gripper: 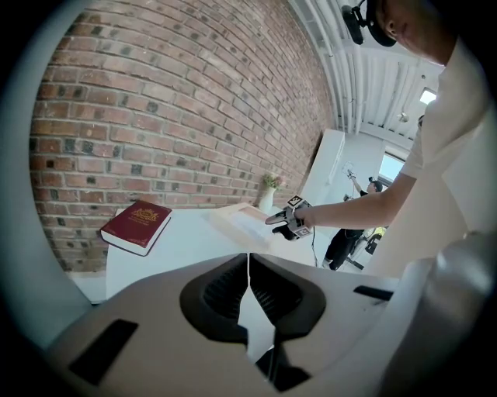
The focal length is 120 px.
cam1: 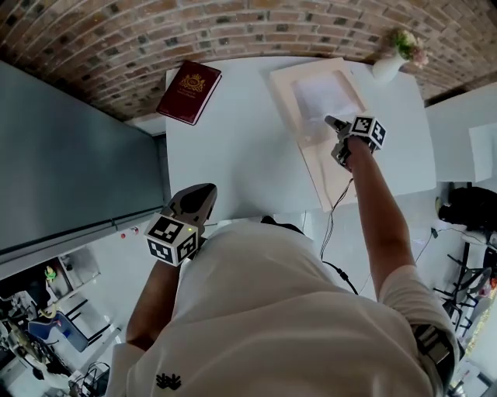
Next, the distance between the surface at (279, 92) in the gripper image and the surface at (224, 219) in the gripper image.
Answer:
Approximately 0.921 meters.
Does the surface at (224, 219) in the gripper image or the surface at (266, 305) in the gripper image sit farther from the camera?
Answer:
Looks like the surface at (224, 219) in the gripper image.
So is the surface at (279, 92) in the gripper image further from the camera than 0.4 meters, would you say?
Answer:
yes
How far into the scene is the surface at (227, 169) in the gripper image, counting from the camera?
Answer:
Estimated at 0.668 meters.
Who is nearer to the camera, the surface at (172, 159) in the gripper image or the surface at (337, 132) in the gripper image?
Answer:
The surface at (172, 159) in the gripper image, it seems.
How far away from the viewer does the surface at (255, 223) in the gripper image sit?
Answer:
The depth is 0.707 meters.
